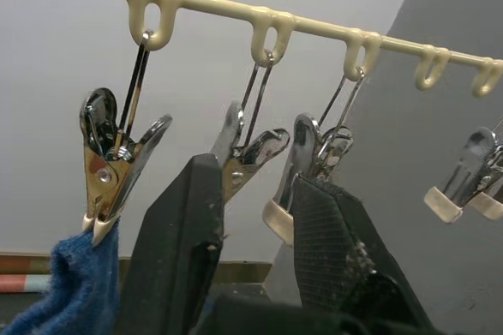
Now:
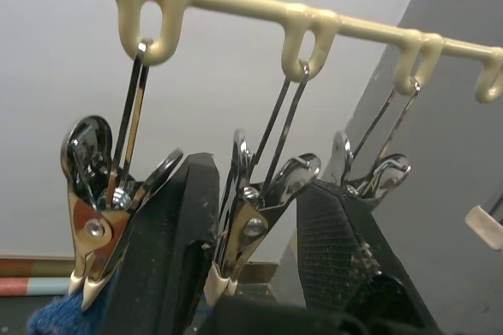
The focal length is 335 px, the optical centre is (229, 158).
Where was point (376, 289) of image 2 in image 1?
on the gripper
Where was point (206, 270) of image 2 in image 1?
on the gripper
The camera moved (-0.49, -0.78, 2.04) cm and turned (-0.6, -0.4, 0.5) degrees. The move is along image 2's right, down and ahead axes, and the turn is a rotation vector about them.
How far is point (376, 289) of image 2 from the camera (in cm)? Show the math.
Match in image 1: it moves with the camera, so can't triangulate
Estimated depth ≈ 6.0 cm
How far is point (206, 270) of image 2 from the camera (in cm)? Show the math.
Match in image 1: it moves with the camera, so can't triangulate
Estimated depth ≈ 6.7 cm
